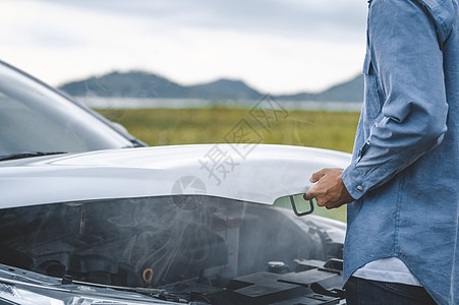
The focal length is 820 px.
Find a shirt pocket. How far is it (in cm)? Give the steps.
Location: (371, 92)
Endpoints: (368, 52), (373, 120)
Size in pixels = √((373 - 368)² + (120 - 52)²) = 68 px
Real size ≈ 15.6 cm
Depth = focal length × real size / size in pixels = 820 × 15.6 / 68 = 188.1 cm
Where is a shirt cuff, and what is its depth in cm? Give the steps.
Location: (353, 181)
Endpoints: (349, 166), (358, 198)
Size in pixels = √((358 - 349)² + (198 - 166)²) = 33 px
Real size ≈ 7.7 cm
Depth = focal length × real size / size in pixels = 820 × 7.7 / 33 = 191.3 cm
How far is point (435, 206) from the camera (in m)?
1.810
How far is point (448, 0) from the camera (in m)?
1.787
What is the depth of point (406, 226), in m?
1.806
